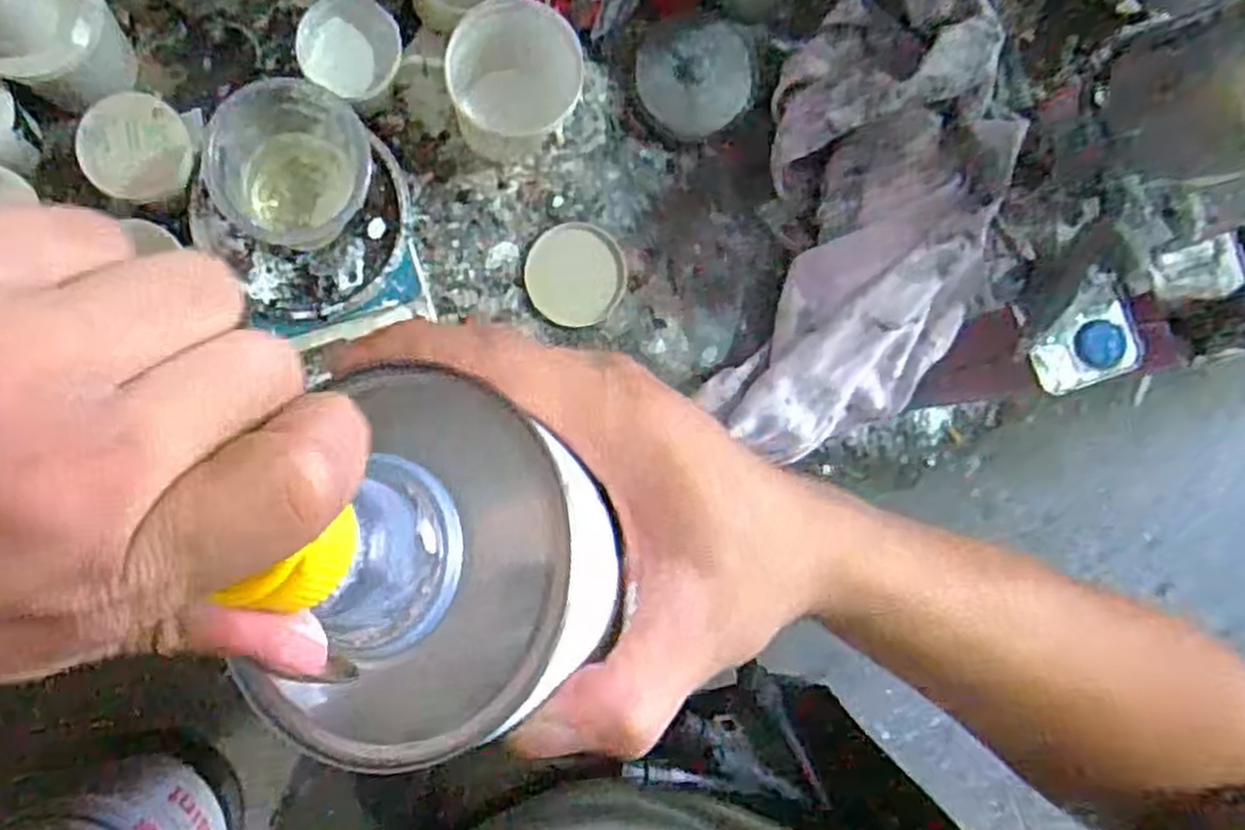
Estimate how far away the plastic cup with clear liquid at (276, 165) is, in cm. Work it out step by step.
Opposite edges: (286, 77), (287, 250)
Physical span: about 11.4 cm
Apparent span = sqrt((287 - 286)^2 + (250 - 77)^2) = 173 px
Focal length: about 820 px
Depth = focal length * physical span / apparent span = 820 * 11.4 / 173 = 54.0 cm
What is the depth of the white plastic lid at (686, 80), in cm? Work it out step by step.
Opposite edges: (693, 17), (693, 144)
Physical span: about 9.8 cm
Apparent span = 144 - 17 = 127 px
Depth = focal length * physical span / apparent span = 820 * 9.8 / 127 = 63.3 cm
